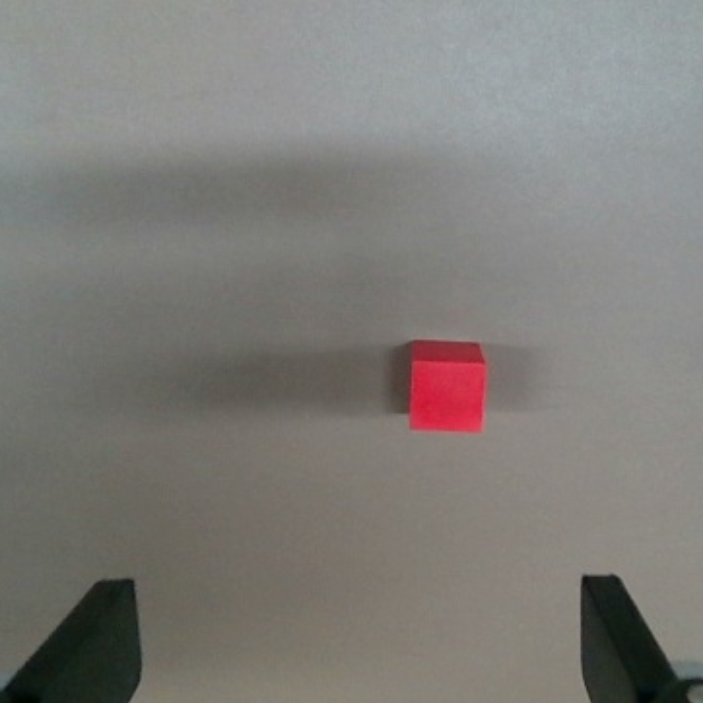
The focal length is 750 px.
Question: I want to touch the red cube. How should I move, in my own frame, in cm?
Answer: right: 3.0, up: 1.2, forward: 19.3

